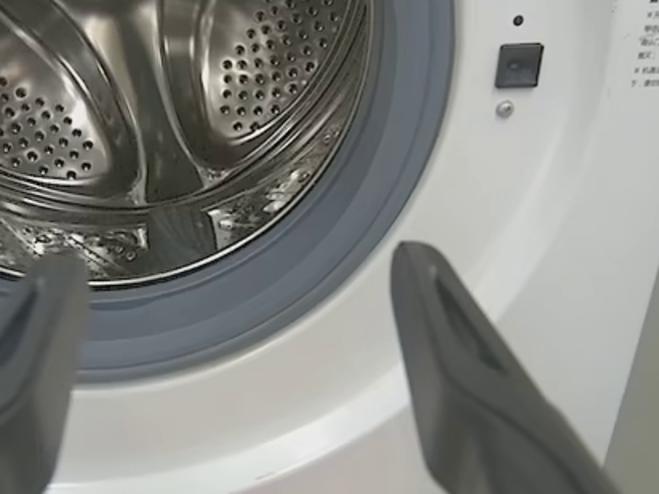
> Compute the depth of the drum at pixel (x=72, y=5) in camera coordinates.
Maybe 0.662 meters.
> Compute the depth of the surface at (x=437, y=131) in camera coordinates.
Maybe 0.395 meters.
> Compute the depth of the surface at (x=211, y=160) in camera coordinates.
Maybe 0.770 meters.
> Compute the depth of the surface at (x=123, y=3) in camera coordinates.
Maybe 0.668 meters.
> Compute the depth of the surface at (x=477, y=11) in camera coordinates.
Maybe 0.367 meters.
